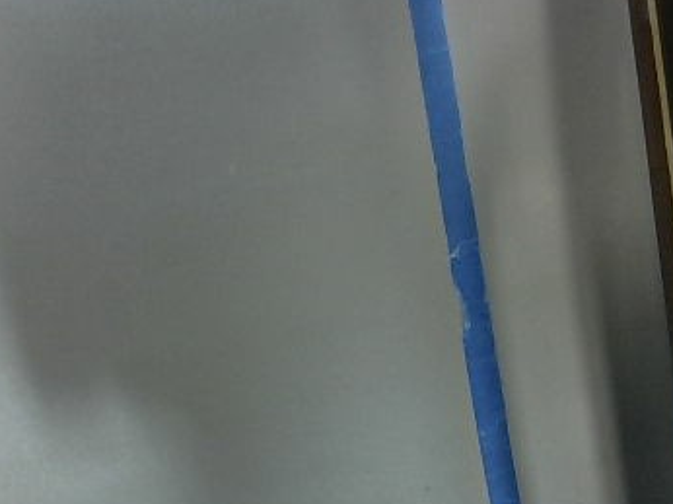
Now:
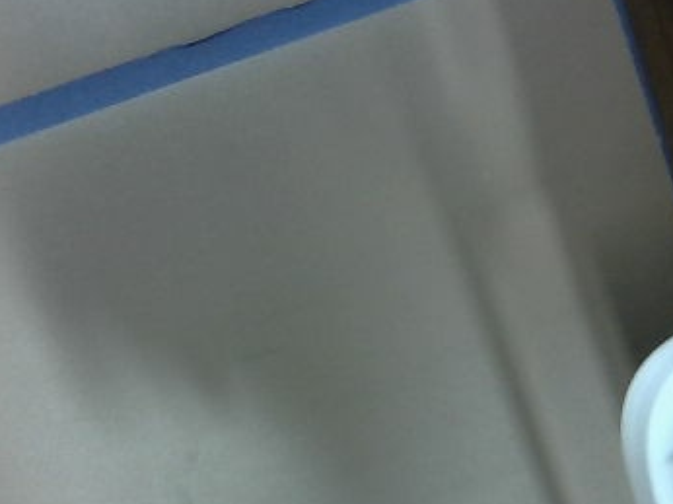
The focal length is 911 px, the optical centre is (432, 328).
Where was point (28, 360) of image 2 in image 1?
out of view
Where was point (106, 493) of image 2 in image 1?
out of view
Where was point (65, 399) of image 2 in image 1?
out of view
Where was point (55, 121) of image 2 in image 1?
out of view
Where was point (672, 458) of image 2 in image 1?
moved
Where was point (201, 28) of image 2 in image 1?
out of view
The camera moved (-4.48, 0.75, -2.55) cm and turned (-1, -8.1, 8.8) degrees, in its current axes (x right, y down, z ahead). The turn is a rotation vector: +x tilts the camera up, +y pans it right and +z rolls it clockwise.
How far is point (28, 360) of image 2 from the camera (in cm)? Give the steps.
Same point in image 1: out of view, so can't triangulate
Estimated depth ≈ 26.6 cm
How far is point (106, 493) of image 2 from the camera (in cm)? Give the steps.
Same point in image 1: out of view, so can't triangulate
Estimated depth ≈ 27.6 cm
